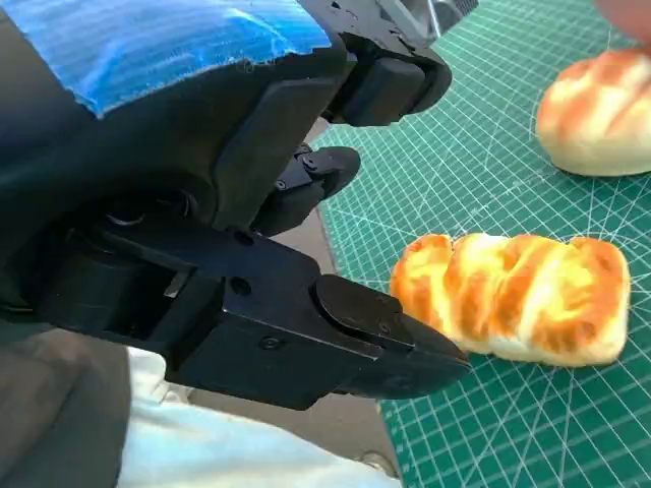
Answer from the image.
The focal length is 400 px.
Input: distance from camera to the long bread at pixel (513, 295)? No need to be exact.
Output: 17 centimeters
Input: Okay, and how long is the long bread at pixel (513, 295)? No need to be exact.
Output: 10 centimeters
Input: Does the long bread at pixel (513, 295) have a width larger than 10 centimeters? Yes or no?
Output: No
